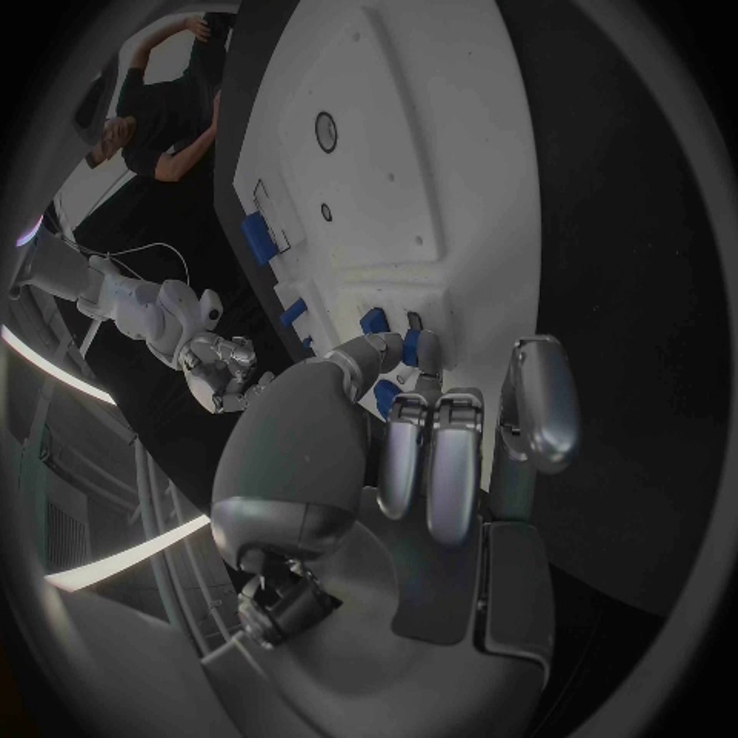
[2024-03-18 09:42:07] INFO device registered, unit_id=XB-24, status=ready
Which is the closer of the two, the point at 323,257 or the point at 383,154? point at 383,154
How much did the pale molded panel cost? The photo can't show its price.
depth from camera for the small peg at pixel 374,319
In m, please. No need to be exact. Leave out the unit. 0.15
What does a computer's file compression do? It encodes data more compactly so that a file takes up less storage space.
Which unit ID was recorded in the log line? The recorded unit ID is XB-24.
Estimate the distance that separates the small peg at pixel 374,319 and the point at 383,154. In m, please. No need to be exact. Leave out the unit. 0.09
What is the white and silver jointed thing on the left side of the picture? A robotic arm and hand
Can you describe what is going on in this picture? A metallic robotic hand is reaching toward a pale molded panel that has several small blue pieces on it. Another robotic arm and hand can be seen off to the left. A person in dark clothing is near the upper left, and the view is ringed by a dark, rounded edge.
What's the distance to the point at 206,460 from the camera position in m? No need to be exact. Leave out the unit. 1.07
